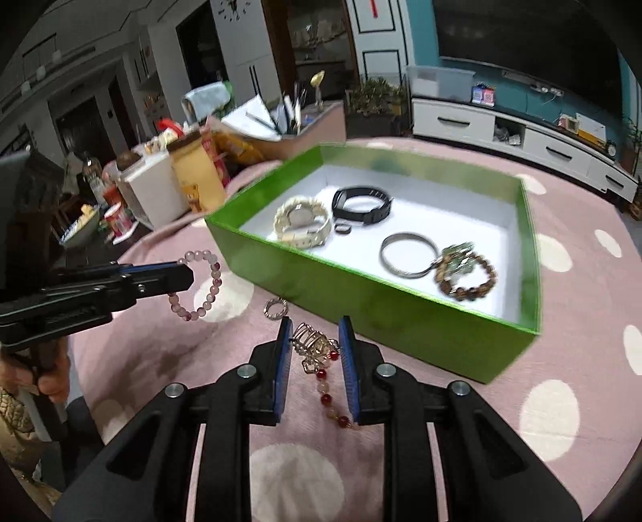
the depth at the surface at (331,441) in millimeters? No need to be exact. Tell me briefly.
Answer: It's roughly 131 millimetres from the lens.
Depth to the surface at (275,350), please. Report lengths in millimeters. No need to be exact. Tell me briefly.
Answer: Estimated at 94 millimetres.
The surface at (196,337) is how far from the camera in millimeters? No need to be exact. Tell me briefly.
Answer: It's roughly 209 millimetres from the lens.
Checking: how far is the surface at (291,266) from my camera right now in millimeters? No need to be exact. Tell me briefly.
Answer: 175 millimetres, roughly.
